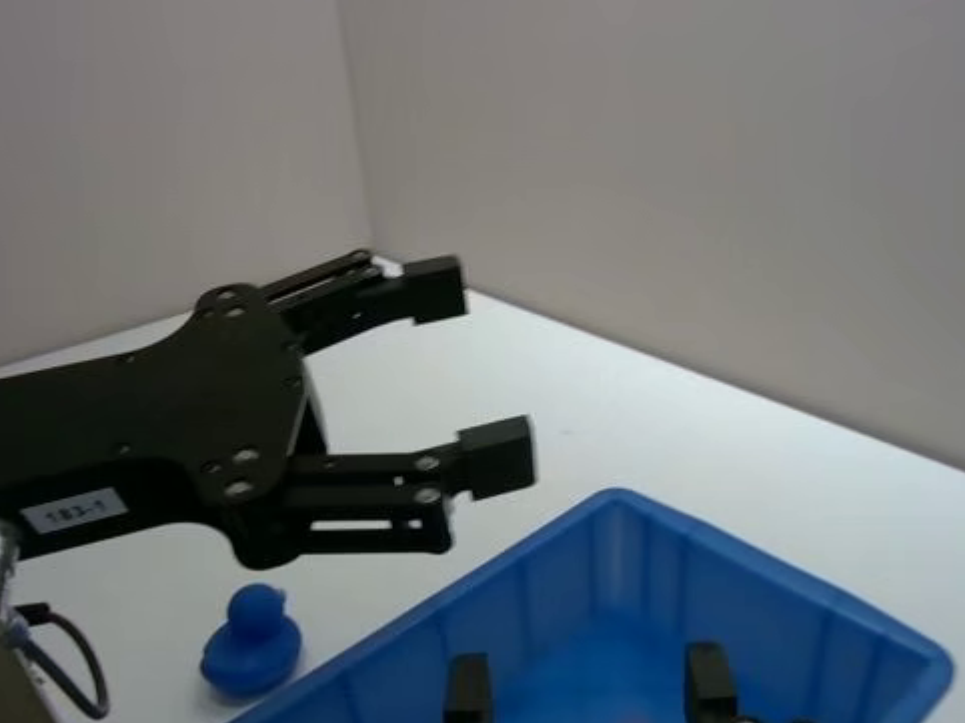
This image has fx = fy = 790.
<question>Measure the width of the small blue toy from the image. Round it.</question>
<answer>4 centimeters</answer>
